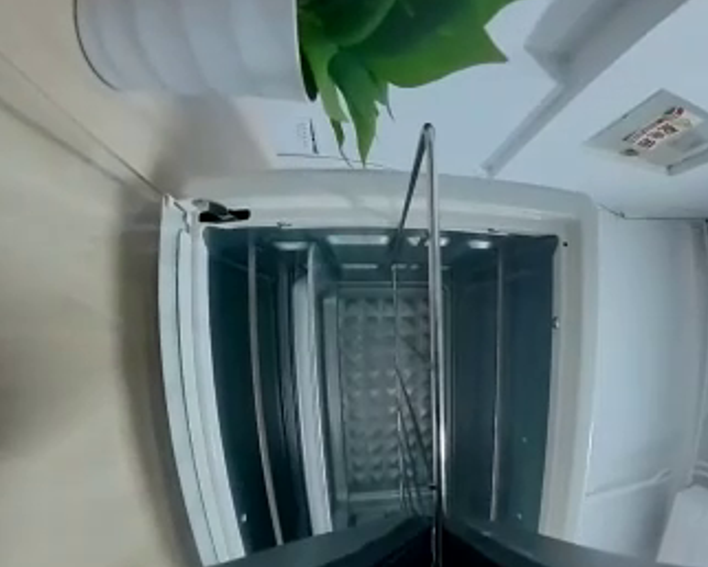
- proximity winner point (559, 179) vs point (359, 387): point (359, 387)
- distance between point (570, 183) and point (361, 506) (centimetres): 169.4
- distance point (223, 530) to point (649, 251) (centimetres): 235.6
- point (559, 179) distance from point (196, 310) (centimetres): 170.1
- depth to point (361, 506) (centimetres): 39.1
- farther target (point (649, 251), point (223, 530)): point (649, 251)
- point (196, 310) distance from viewpoint (centimetres): 18.5
- depth of point (570, 183) (centimetres): 142.5
